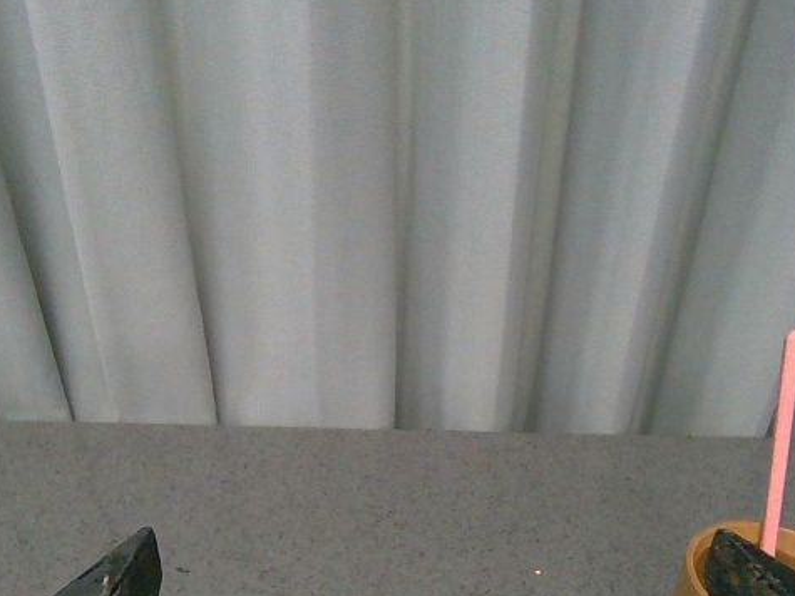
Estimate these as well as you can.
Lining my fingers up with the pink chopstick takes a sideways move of 0.20 metres to the right.
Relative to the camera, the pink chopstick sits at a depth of 0.32 metres.
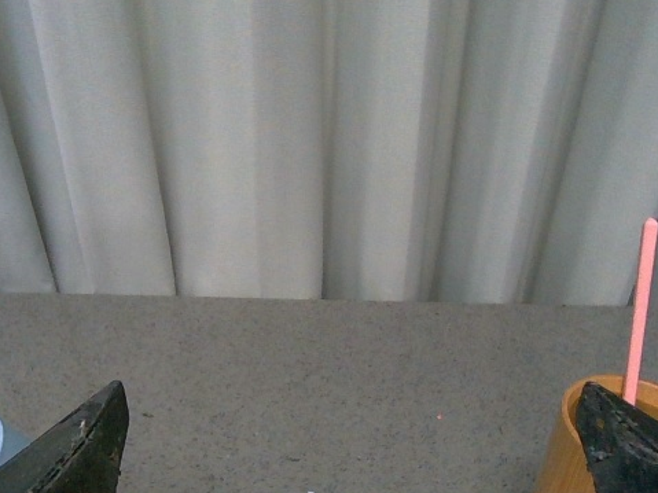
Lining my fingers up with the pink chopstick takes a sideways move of 0.20 metres to the right.
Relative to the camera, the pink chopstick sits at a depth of 0.31 metres.
